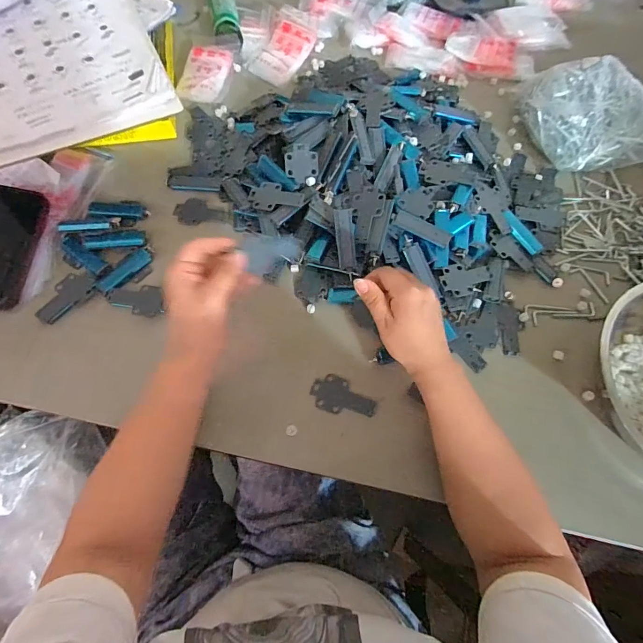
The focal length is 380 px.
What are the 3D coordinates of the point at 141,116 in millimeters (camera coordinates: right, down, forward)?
(-213, -244, 447)

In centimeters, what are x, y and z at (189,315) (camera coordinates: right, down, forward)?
(-12.8, -0.6, 36.5)

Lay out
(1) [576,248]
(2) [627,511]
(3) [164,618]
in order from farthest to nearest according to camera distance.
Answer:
(1) [576,248], (3) [164,618], (2) [627,511]

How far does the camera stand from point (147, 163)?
572 mm

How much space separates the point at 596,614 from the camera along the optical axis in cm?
28.9

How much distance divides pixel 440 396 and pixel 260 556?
1.097 ft

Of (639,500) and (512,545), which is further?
(639,500)

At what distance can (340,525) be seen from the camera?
1.634ft

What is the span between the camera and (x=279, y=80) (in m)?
0.653

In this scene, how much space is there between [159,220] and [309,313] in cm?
25.7

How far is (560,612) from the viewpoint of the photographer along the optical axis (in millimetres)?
279

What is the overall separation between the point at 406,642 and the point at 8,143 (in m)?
0.628

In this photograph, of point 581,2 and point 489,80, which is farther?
point 581,2

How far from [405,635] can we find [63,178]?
0.677 metres

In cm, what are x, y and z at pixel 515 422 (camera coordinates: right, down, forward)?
(23.4, 12.1, 45.1)

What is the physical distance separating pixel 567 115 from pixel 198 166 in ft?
1.798

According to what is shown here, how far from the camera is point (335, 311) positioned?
1.581 feet

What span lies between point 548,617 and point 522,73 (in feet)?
2.616

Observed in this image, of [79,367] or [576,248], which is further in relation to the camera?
[576,248]

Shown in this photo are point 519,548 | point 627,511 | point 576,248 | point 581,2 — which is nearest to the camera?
point 519,548

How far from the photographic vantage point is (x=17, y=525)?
66.5 centimetres

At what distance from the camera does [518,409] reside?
45.2 cm

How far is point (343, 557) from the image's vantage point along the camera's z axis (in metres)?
0.484
